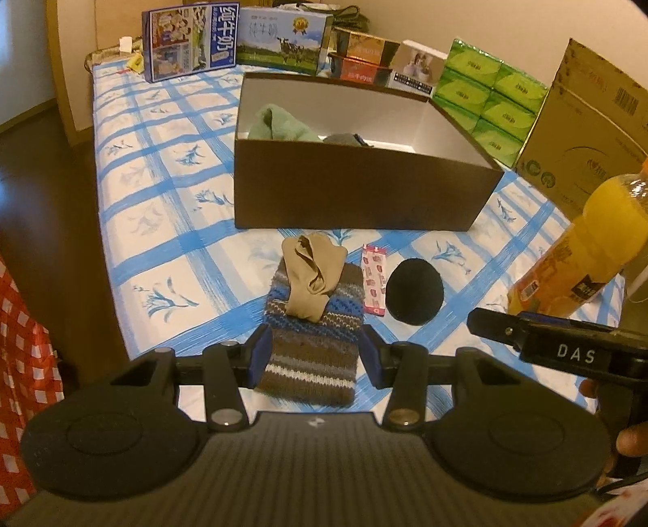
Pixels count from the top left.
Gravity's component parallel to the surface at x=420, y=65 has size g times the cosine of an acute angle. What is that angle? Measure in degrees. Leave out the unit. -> 2
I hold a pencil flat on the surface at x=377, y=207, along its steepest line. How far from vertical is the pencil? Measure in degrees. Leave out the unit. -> 0
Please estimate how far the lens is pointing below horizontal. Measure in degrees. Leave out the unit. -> 50
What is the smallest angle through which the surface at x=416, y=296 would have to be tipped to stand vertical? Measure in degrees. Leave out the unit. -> 82
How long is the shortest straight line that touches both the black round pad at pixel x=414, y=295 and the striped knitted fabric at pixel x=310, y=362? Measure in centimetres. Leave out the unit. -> 3.4
